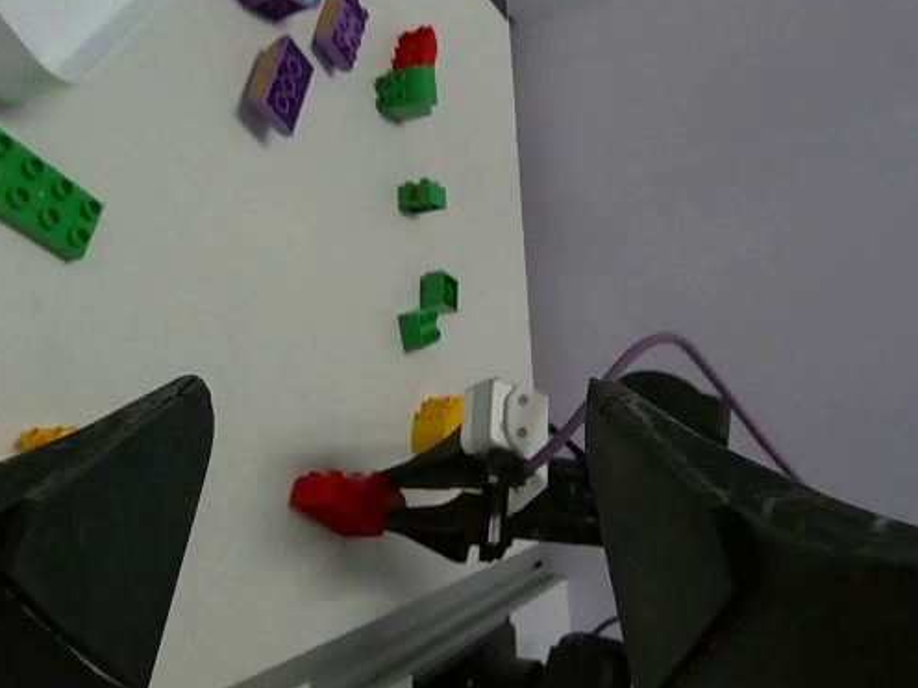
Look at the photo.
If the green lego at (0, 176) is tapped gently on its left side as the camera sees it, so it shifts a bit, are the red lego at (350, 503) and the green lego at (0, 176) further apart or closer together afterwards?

Closer together.

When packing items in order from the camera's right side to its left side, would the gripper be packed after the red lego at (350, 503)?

No.

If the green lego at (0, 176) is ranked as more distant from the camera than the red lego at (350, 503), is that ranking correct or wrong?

Wrong.

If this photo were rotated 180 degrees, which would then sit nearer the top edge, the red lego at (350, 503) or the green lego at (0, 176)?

The red lego.

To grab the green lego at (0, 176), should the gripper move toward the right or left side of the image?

Left.

